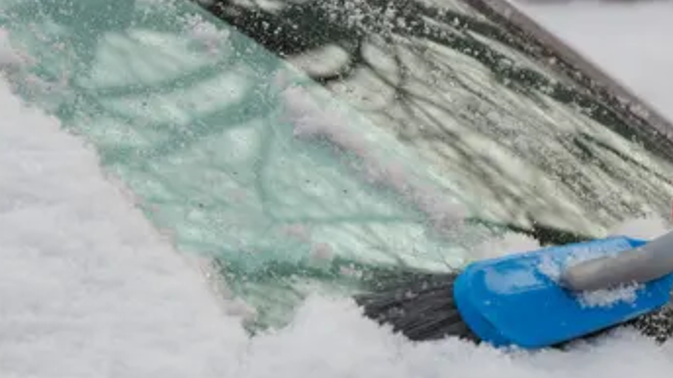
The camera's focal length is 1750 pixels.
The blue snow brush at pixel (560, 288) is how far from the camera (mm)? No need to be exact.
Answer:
859 mm.
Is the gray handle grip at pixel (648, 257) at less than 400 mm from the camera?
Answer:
Nope.
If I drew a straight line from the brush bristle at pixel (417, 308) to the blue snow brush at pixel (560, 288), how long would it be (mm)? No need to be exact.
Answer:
71 mm.
